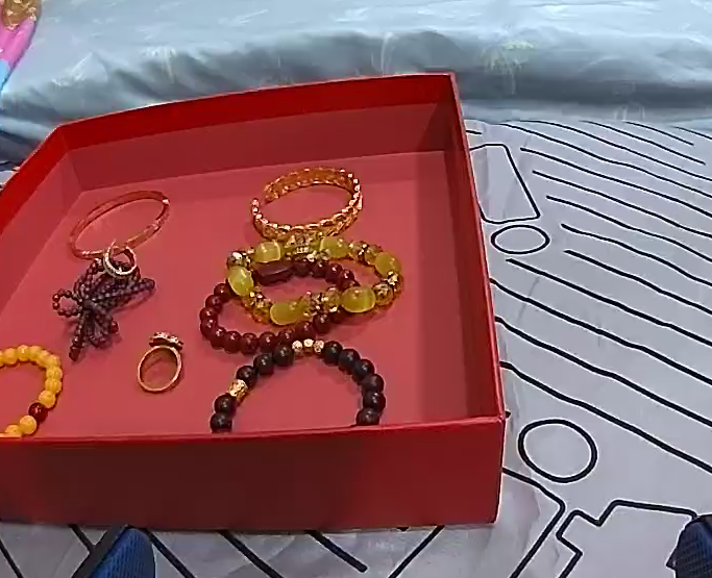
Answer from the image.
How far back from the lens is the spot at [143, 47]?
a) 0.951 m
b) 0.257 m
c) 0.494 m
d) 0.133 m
c

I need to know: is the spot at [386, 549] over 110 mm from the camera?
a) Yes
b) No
a

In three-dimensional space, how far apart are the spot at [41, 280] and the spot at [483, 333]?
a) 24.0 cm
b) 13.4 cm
a

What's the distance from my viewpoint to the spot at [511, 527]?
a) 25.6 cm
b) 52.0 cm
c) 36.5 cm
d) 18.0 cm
d

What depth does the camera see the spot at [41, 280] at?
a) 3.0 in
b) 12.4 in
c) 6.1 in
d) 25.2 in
b

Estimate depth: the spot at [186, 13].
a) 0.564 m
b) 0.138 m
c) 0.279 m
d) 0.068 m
a

